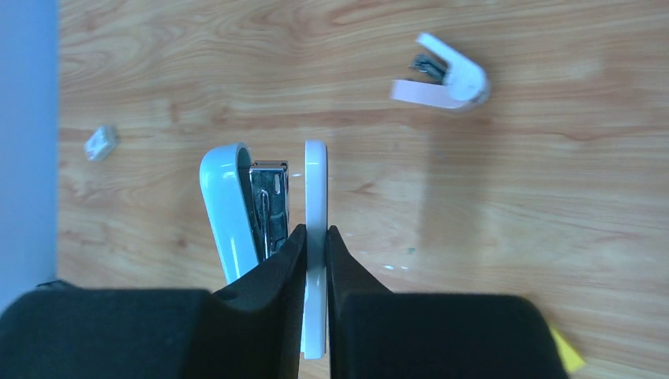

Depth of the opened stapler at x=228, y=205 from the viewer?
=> 14.2 centimetres
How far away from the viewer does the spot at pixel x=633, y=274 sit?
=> 21.2 centimetres
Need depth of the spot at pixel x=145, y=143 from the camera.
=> 46.5 centimetres
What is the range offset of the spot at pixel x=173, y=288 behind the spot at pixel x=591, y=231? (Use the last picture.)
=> 22.0 centimetres
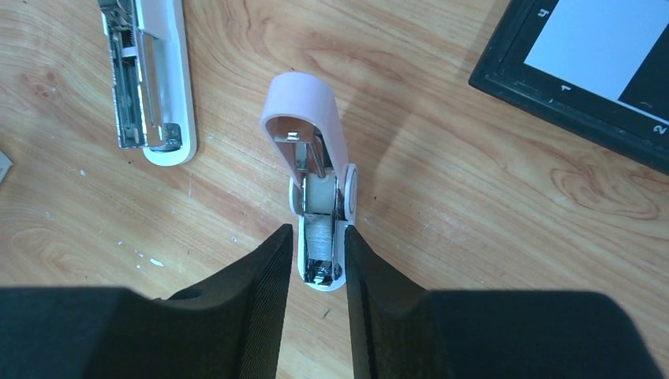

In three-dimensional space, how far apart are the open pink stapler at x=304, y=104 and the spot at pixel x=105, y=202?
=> 16.7 centimetres
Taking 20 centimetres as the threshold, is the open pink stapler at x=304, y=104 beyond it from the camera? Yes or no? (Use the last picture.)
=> No
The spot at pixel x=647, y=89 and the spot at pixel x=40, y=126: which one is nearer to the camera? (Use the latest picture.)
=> The spot at pixel x=647, y=89
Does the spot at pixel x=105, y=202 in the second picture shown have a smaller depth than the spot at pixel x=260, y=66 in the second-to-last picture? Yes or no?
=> Yes
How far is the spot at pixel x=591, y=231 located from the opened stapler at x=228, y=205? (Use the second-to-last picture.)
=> 23.0 centimetres
